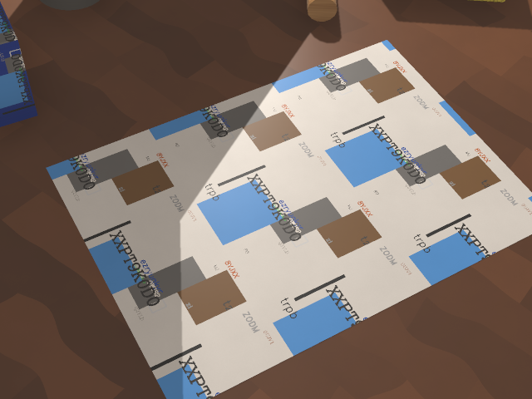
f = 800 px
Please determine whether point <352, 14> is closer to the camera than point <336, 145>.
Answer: No
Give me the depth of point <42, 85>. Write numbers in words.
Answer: Sixty-two centimetres
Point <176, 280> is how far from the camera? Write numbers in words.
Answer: Fifty-two centimetres
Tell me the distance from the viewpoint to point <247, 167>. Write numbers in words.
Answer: Fifty-eight centimetres
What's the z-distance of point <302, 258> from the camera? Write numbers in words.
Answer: Fifty-four centimetres
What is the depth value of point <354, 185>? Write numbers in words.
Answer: Fifty-seven centimetres
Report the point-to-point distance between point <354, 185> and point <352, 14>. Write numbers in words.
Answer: Nineteen centimetres
